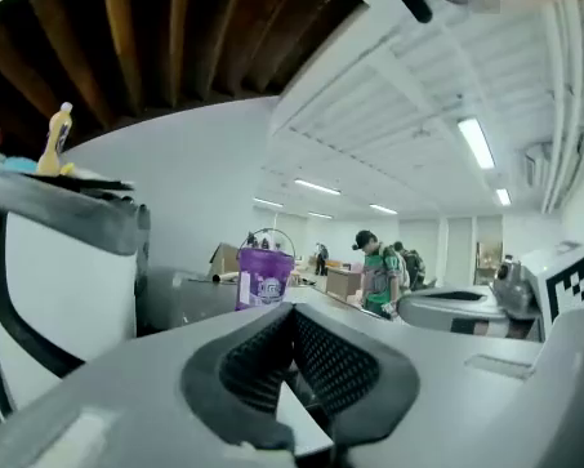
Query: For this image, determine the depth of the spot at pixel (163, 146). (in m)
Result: 1.27
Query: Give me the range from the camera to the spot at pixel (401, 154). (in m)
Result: 2.55
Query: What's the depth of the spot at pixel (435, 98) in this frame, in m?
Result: 1.40
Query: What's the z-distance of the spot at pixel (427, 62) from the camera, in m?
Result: 1.03
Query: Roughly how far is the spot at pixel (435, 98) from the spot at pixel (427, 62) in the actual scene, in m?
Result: 0.48
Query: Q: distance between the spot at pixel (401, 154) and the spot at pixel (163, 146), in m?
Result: 3.02
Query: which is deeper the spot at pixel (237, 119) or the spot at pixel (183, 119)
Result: spot at pixel (237, 119)
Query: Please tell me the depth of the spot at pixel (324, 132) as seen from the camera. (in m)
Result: 2.46
